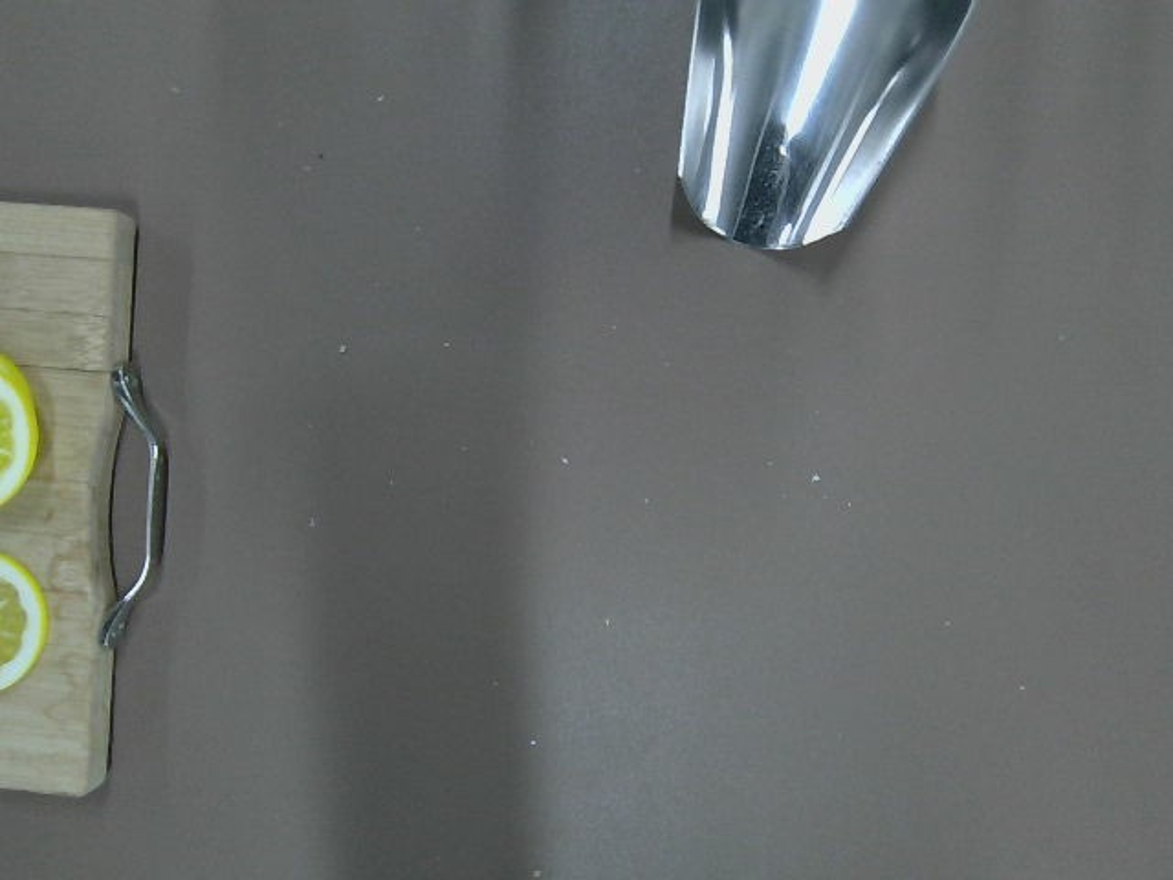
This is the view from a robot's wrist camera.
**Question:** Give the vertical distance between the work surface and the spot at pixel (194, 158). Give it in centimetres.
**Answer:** 0.0 cm.

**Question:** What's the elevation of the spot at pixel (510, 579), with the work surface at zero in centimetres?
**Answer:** 0.0 cm.

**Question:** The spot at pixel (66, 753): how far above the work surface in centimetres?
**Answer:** 1.6 cm.

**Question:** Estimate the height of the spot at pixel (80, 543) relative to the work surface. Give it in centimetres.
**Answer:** 1.7 cm.

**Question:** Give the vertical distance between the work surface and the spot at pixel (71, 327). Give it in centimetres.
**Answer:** 1.7 cm.

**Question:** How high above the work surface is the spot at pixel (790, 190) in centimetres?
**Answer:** 1.5 cm.

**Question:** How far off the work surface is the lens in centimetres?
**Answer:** 35.0 cm.

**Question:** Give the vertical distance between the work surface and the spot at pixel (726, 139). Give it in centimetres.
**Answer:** 1.9 cm.

